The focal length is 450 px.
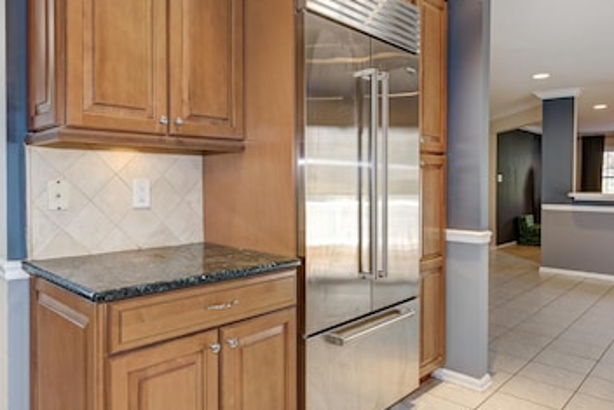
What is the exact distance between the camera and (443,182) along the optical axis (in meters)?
2.88

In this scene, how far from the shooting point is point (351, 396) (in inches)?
82.6

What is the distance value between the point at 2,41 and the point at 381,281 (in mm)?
1932

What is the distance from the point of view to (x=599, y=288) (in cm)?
572

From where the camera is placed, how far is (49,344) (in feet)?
4.95

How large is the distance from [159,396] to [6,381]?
742mm

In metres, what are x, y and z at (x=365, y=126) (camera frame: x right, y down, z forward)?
(0.26, -0.37, 2.12)

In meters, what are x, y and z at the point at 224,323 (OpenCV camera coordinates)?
(-0.30, 0.42, 1.55)

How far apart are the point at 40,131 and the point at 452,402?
2.54 metres

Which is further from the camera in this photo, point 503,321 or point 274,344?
point 503,321

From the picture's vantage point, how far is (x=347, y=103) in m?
2.05

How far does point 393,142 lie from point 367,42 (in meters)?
0.49

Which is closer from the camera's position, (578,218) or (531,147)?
(578,218)

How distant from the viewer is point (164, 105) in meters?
1.73

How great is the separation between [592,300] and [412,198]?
12.5 ft

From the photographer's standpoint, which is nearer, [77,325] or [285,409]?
[77,325]

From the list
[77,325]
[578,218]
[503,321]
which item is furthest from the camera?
[578,218]

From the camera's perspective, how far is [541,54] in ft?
15.3

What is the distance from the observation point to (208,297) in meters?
1.50

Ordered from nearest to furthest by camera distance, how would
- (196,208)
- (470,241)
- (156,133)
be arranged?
(156,133) < (196,208) < (470,241)

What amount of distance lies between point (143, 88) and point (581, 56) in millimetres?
4689

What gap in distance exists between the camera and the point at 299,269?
6.20 feet

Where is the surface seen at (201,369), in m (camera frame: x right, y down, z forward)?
(-0.37, 0.56, 1.48)
